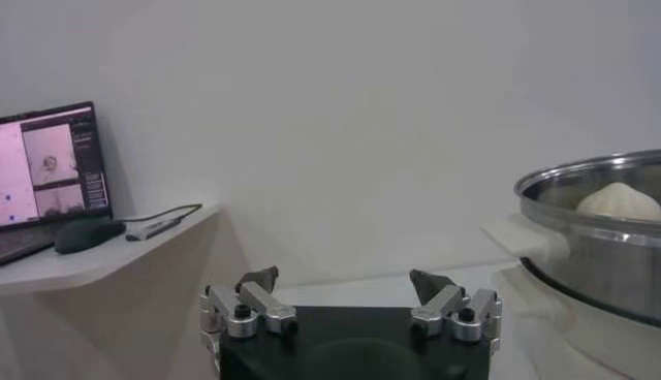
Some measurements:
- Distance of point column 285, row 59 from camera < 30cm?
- no
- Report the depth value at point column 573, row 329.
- 28.7cm
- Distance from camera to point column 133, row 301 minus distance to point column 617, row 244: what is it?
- 57.2cm
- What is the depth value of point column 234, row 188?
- 72.1cm
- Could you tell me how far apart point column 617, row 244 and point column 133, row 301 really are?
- 91.1cm
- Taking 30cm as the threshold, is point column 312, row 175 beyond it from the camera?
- yes
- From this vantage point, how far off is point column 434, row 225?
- 67.8cm
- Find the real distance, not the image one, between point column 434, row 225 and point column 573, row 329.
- 39.4cm
